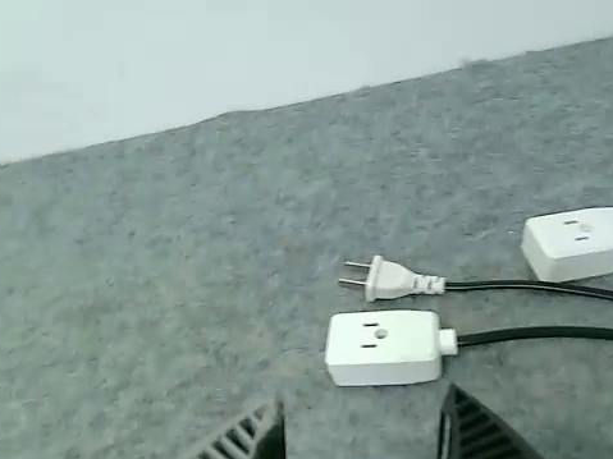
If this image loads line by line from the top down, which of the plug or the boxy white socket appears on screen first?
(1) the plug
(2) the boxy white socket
1
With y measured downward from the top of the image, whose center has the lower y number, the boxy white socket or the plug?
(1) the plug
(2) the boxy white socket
1
